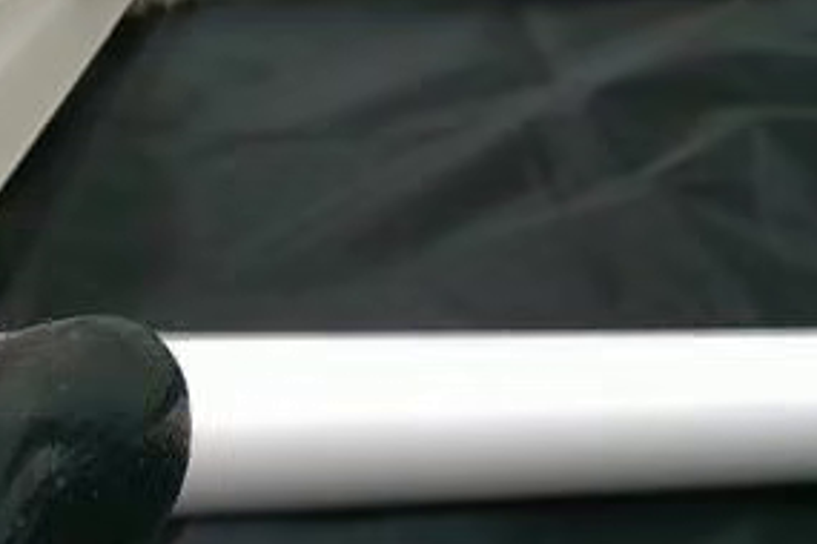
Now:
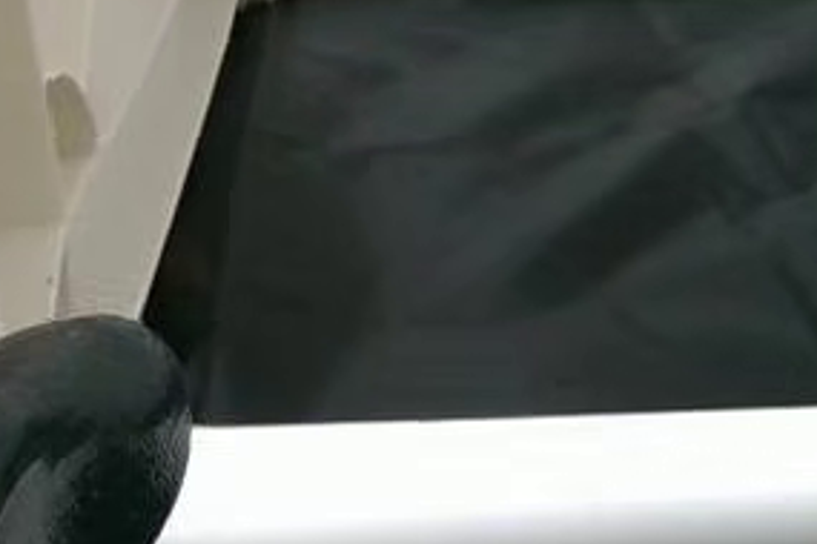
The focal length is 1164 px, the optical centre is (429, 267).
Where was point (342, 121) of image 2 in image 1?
[209, 108]
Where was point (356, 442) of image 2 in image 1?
hidden
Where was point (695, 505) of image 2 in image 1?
[428, 420]
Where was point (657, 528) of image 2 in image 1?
[391, 442]
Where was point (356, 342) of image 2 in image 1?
[165, 292]
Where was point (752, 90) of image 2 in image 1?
[612, 91]
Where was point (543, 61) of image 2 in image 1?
[419, 63]
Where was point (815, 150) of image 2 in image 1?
[657, 142]
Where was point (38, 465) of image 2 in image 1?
on the gripper
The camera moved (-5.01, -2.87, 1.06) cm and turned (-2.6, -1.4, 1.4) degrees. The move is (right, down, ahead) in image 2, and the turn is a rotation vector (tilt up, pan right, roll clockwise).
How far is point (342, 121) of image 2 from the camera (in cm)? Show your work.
Same point in image 1: (209, 108)
Lens distortion: small
With the camera's turn undone = (209, 108) rotated by (2.6, 1.4, -1.4) degrees = (232, 60)
Parallax in x = 232 − 342 = -110 px
Pixels from centre = 232 − 429 = -197 px
Depth = (focal length × move right − pixels from centre × move ahead) / parallax = (1164 × (-5.01) − (-197) × 1.06) / (-110) = (-5831.64 − (-208.82)) / (-110) = -5622.82 / (-110) = 51.1 cm
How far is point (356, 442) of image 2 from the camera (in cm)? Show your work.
Same point in image 1: hidden, so can't triangulate
Estimated depth ≈ 24.7 cm
